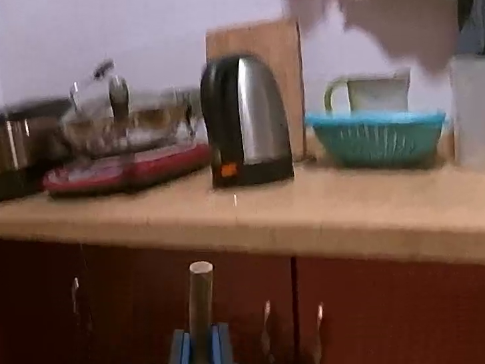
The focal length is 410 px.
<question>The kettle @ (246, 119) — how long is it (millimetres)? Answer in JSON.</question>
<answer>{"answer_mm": 217}</answer>
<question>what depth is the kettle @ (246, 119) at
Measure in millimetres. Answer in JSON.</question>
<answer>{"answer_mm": 637}</answer>
